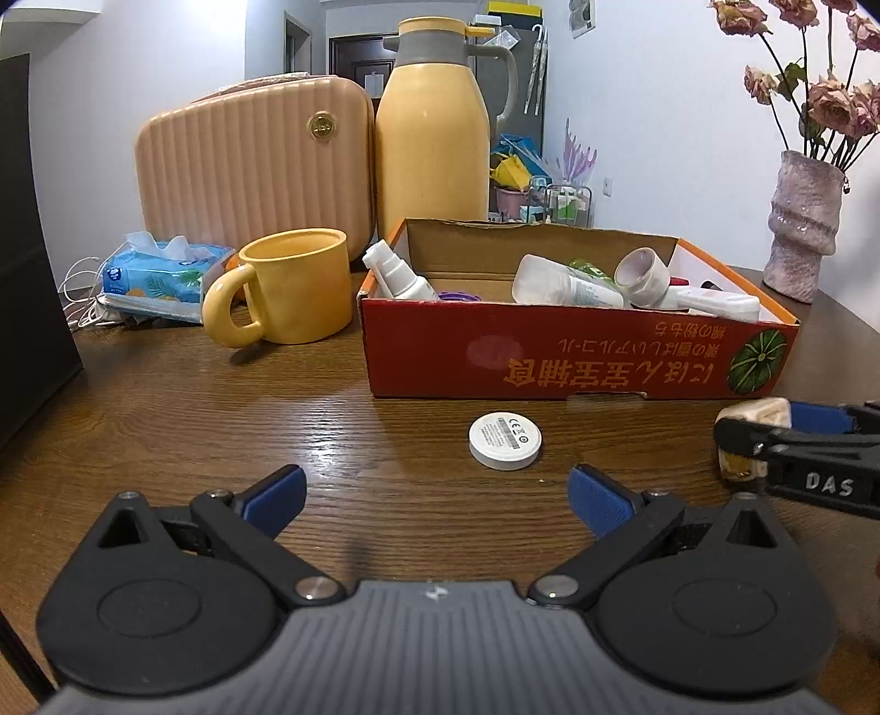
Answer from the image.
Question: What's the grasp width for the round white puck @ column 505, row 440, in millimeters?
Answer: 41 millimeters.

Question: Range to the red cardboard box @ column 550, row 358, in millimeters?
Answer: 242 millimeters.

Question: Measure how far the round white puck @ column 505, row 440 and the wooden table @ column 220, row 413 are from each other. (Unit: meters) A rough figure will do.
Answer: 0.19 meters.

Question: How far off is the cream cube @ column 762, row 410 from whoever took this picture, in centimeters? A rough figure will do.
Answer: 17 centimeters.

